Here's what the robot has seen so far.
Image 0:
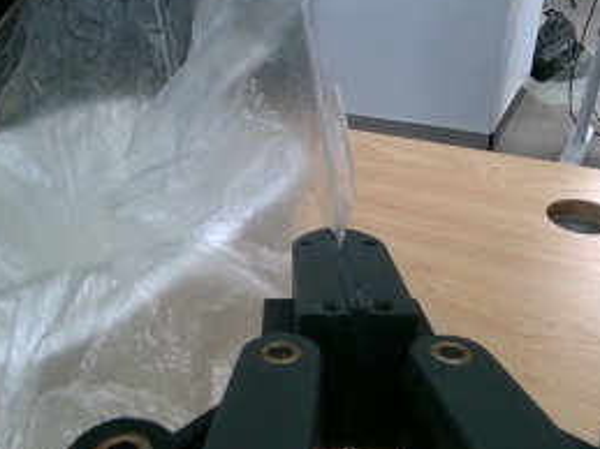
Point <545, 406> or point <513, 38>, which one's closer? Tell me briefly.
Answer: That would be point <545, 406>.
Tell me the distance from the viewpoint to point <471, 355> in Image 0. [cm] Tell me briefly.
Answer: Depth: 7.1 cm.
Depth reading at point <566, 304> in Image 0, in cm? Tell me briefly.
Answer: Looks like 31.1 cm.
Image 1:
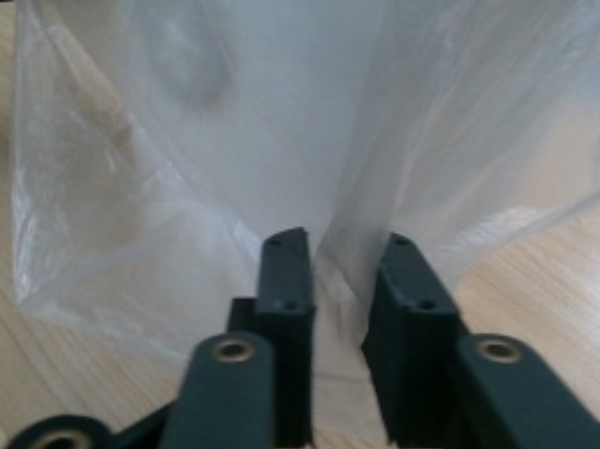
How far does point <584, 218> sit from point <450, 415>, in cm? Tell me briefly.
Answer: About 27.3 cm.
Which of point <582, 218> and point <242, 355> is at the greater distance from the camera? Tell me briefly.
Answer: Looks like point <582, 218>.
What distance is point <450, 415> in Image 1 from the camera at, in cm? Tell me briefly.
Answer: Its depth is about 7.6 cm.
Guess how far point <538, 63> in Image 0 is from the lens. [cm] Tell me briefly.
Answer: 218.1 cm.
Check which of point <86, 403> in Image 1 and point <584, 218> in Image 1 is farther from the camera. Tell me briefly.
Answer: Point <584, 218> in Image 1 is further.
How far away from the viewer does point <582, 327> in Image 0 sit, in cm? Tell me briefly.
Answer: Depth: 29.5 cm.
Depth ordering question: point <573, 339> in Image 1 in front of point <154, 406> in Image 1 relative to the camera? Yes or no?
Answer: no
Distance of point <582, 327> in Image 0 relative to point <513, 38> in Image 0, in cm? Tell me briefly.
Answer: The distance is about 167.9 cm.
